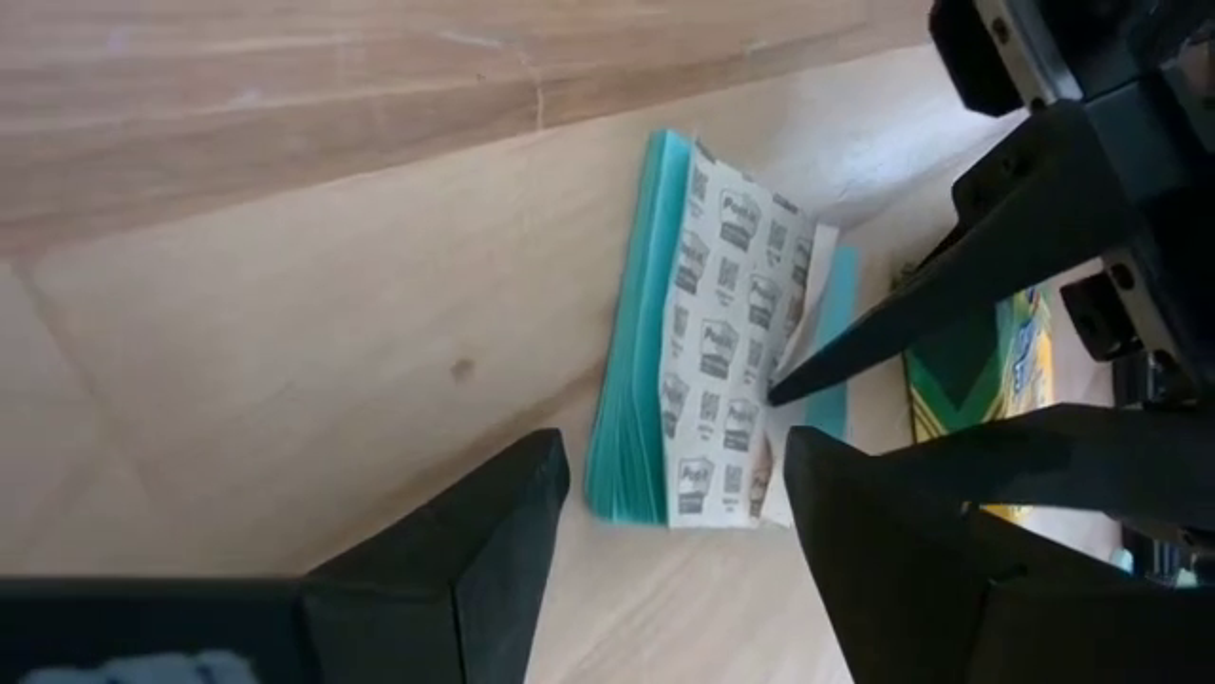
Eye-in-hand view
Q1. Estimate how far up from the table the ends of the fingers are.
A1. 2cm.

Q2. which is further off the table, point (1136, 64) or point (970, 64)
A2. Point (1136, 64).

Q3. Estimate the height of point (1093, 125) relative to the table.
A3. 7cm.

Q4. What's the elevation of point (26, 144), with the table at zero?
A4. 0cm.

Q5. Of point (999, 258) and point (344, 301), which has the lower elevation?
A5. Point (344, 301).

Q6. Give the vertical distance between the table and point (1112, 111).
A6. 7cm.

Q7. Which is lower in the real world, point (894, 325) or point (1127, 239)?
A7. Point (894, 325).

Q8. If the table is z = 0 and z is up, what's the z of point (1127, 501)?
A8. 7cm.

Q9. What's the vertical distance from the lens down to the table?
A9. 10cm.

